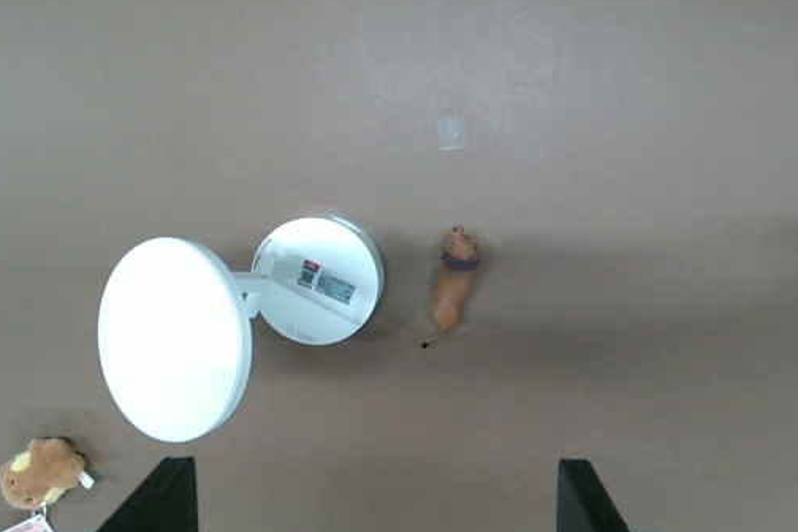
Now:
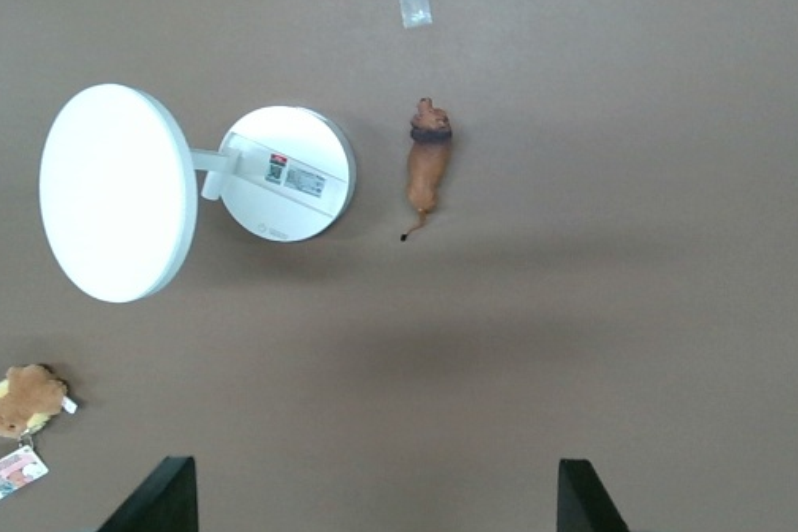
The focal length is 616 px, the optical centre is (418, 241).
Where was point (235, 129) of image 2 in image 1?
[271, 236]
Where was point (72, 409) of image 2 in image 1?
[88, 484]
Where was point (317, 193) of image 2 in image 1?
[346, 300]
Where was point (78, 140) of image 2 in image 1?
[140, 283]
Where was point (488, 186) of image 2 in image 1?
[510, 302]
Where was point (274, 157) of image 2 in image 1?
[307, 263]
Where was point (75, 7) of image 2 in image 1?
[128, 106]
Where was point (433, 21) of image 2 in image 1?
[467, 145]
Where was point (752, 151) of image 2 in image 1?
[765, 287]
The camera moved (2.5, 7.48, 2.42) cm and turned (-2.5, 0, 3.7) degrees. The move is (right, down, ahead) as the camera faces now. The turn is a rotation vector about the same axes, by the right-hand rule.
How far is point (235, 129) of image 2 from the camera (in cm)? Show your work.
Same point in image 1: (271, 236)
Lens distortion: small
Without the rotation = (271, 236) rotated by (2.5, 0, -3.7) degrees = (270, 219)
Parallax in y = 219 − 129 = 90 px
Pixels from centre = 219 − 241 = -22 px
Depth = (focal length × move down − pixels from centre × move ahead) ÷ parallax = (616 × 7.48 − (-22) × 2.42) ÷ 90 = (4607.68 − (-53.24)) ÷ 90 = 4660.92 ÷ 90 = 51.8 cm
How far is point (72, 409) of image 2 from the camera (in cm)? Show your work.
Same point in image 1: (88, 484)
Lens distortion: small
Without the rotation = (88, 484) rotated by (2.5, 0, -3.7) degrees = (109, 474)
Parallax in y = 474 − 409 = 65 px
Pixels from centre = 474 − 241 = 233 px
Depth = (focal length × move down − pixels from centre × move ahead) ÷ parallax = (616 × 7.48 − 233 × 2.42) ÷ 65 = (4607.68 − 563.86) ÷ 65 = 4043.82 ÷ 65 = 62.2 cm
